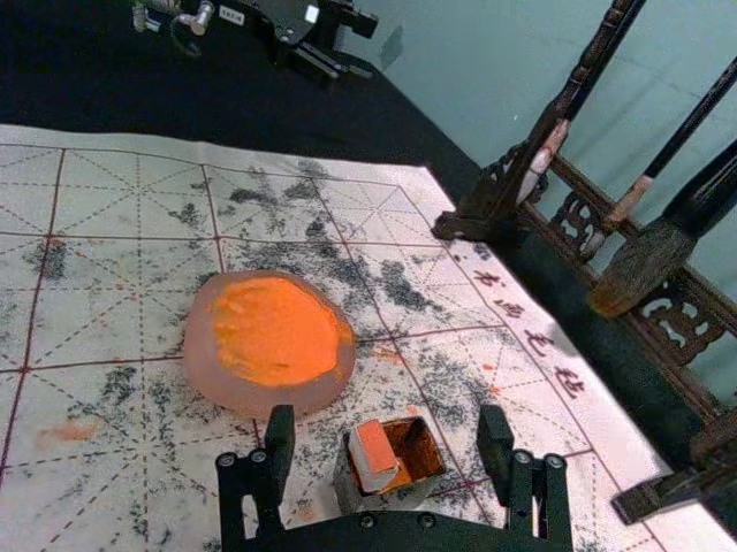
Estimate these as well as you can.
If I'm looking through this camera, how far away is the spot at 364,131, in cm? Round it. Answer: approximately 56 centimetres
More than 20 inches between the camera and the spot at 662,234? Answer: no
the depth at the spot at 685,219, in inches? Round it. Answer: approximately 10 inches
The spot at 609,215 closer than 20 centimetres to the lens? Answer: no
